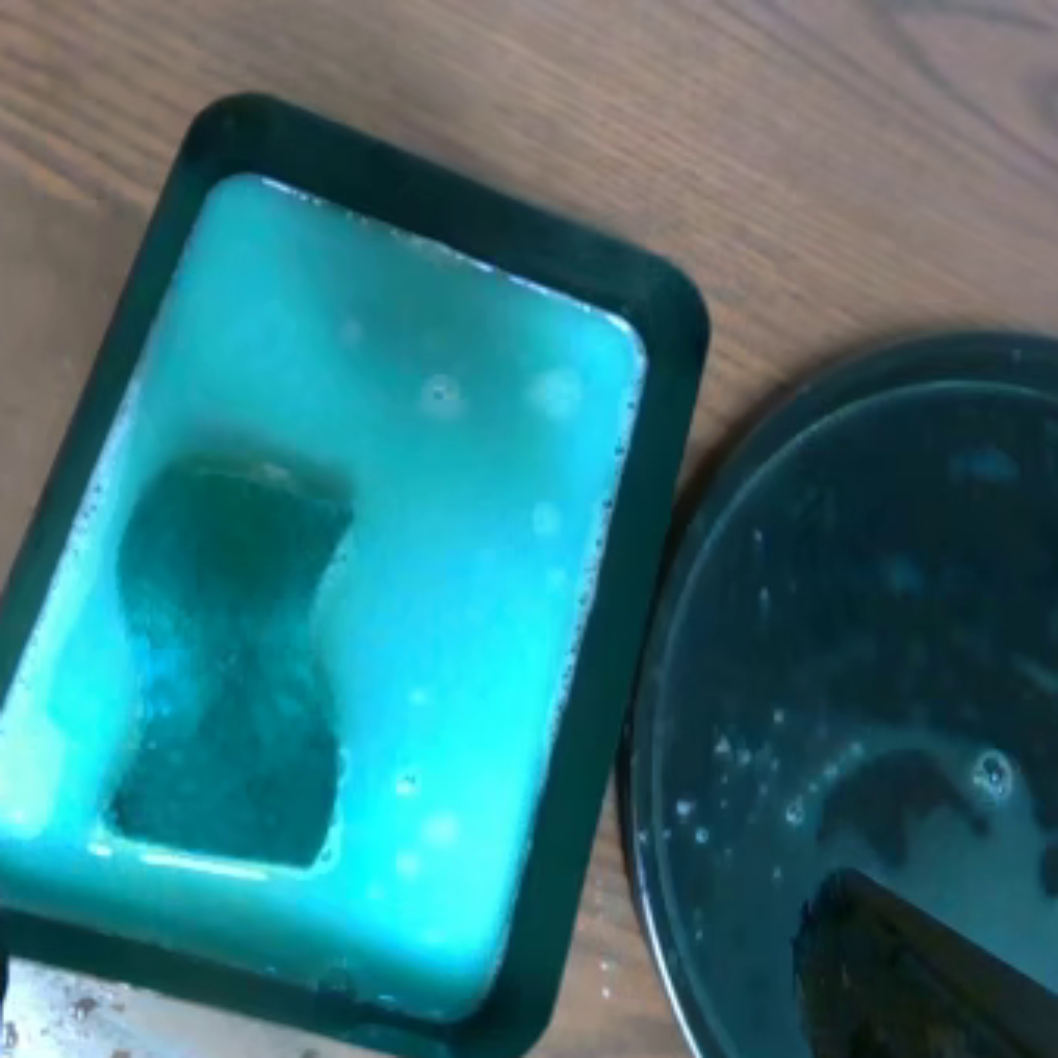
true width of the teal tray - 0.20 m
the sponge camera range - 0.32 m
